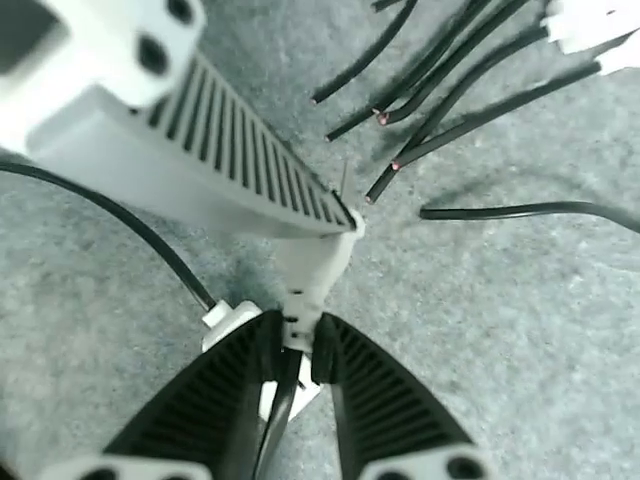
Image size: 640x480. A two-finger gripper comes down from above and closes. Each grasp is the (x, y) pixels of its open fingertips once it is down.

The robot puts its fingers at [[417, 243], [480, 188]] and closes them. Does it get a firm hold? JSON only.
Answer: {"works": false, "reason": "slips"}

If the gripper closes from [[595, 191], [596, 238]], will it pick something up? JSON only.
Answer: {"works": false, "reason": "misses"}

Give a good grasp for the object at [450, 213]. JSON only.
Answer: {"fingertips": [[498, 184], [503, 243]]}

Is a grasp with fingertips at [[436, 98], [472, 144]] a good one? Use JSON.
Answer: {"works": false, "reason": "slips"}

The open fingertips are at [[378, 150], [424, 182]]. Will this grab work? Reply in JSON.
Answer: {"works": true}

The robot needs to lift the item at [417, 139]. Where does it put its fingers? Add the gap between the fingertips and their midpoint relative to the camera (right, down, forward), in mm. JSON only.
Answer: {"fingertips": [[358, 127], [445, 201]], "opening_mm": 53, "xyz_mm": [33, -35, 208]}

